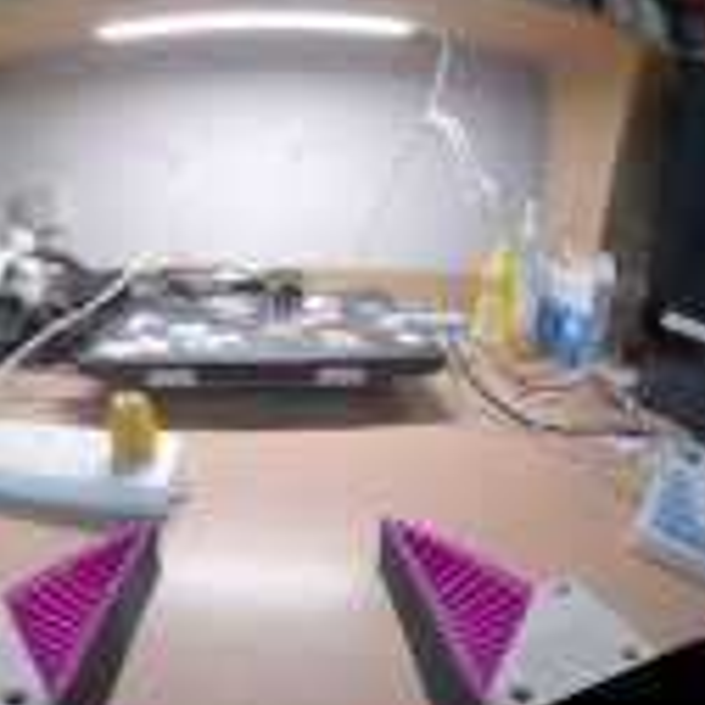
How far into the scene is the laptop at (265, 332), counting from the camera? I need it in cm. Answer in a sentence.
Looking through the camera, the laptop at (265, 332) is about 49.4 centimetres away.
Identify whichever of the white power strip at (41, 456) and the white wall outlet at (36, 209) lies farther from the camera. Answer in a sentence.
Out of the white power strip at (41, 456) and the white wall outlet at (36, 209), the one further from the camera is the white wall outlet.
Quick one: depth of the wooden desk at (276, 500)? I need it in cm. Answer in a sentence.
From where the picture was taken, the wooden desk at (276, 500) is about 34.4 centimetres away.
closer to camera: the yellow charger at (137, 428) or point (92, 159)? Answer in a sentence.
Weighing the yellow charger at (137, 428) against point (92, 159) for camera distance, the nearer is the yellow charger at (137, 428).
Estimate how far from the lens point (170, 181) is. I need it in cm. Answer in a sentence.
In this image, the depth of point (170, 181) is roughly 78.7 centimetres.
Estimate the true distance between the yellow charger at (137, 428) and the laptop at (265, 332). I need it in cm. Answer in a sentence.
The real-world distance between the yellow charger at (137, 428) and the laptop at (265, 332) is approximately 20.8 centimetres.
